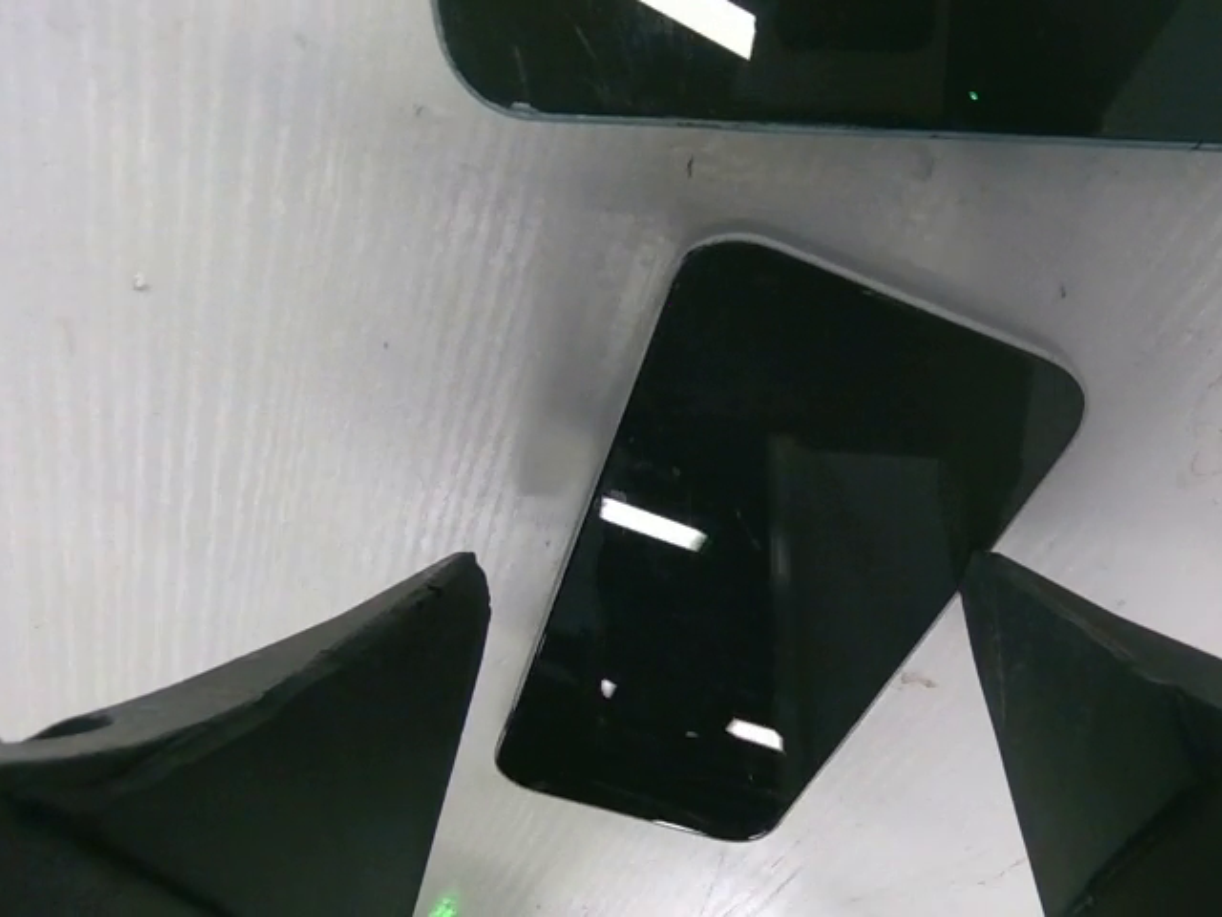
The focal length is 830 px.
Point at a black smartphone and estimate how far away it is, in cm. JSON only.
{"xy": [842, 438], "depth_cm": 15.0}
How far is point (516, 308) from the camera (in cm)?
14.3
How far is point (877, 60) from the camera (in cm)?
11.1
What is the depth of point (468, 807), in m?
0.225
